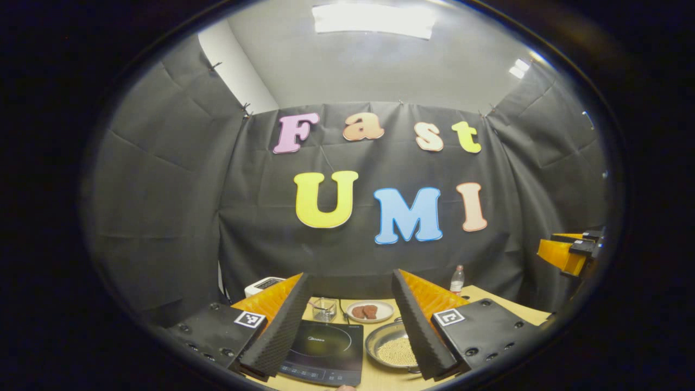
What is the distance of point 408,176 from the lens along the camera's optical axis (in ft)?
3.154

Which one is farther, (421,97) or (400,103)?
(421,97)

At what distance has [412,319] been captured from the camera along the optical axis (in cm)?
7.5

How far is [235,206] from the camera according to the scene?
950mm

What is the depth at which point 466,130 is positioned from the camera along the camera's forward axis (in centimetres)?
101.9

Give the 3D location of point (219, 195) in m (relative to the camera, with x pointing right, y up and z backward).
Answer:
(-0.831, 0.024, -0.908)

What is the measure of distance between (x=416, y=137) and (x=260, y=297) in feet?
3.922

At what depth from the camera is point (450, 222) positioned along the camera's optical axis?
2.821ft

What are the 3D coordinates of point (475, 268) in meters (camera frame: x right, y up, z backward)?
(0.790, -0.488, -0.765)

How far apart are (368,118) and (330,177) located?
571 mm

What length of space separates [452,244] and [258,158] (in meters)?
1.380

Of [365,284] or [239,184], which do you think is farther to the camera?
[239,184]

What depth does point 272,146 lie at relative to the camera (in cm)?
109.3

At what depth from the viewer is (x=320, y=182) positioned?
978 millimetres

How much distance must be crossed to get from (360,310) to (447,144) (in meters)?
1.235

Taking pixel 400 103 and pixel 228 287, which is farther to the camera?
pixel 400 103

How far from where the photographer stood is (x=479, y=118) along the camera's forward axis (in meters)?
1.048

